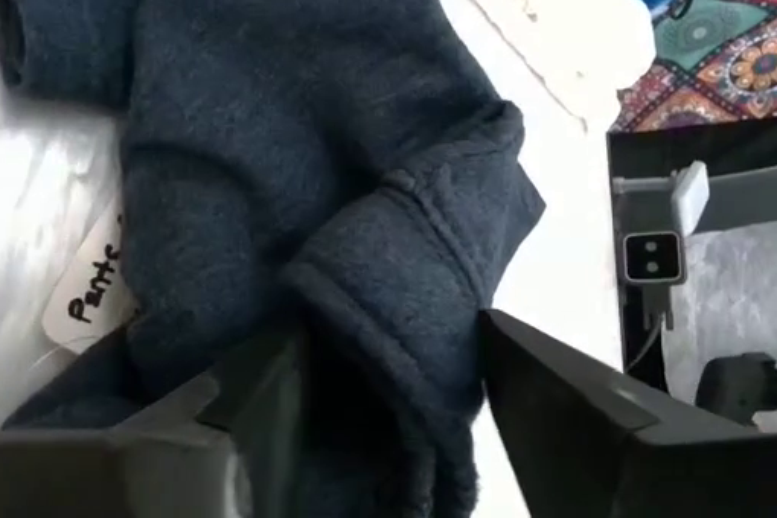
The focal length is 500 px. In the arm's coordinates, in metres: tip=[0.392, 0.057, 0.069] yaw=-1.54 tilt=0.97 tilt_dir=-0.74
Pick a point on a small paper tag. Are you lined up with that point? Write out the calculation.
Small paper tag: pixel (90, 281)
Spot straight below the gripper: (394, 334)
Offset right in the picture ≈ -0.045 m
Offset up in the picture ≈ 0.015 m
Picture right, in the arm's axes = (cos(yaw), sin(yaw)) = (cos(-1.54), sin(-1.54)) = (0.031, -1.000)
Picture up, in the arm's axes = (-sin(yaw), cos(yaw)) = (1.000, 0.031)
Move = offset right × picture right + offset up × picture up = -0.045 × (0.031, -1.000) + 0.015 × (1.000, 0.031) = (0.014, 0.045) m
Goal = tip + move = (0.392, 0.057) + (0.014, 0.045) = (0.406, 0.102) m
Length of the move = √(0.014² + 0.045²) = 0.047 m
Lined up (within 0.02 m)? 0.047 ≥ 0.02, so no
